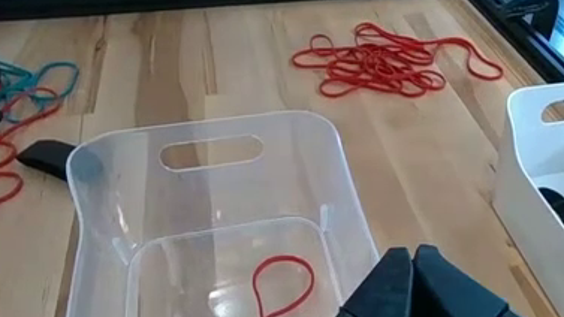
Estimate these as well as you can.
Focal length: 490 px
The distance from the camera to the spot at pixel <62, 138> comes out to 410 millimeters.
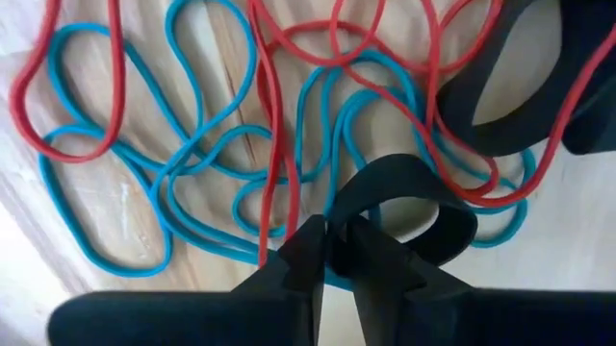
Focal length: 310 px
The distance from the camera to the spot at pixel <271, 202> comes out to 106 millimeters.
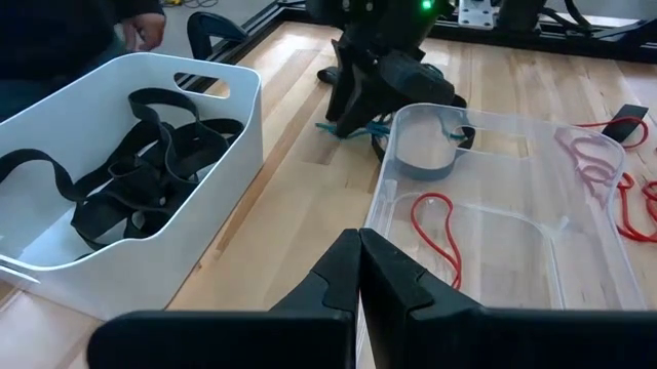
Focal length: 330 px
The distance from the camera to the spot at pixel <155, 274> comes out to 189 millimeters.
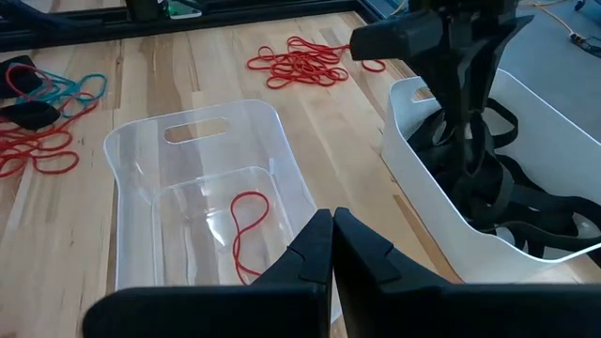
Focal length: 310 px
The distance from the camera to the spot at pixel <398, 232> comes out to 283 millimeters.
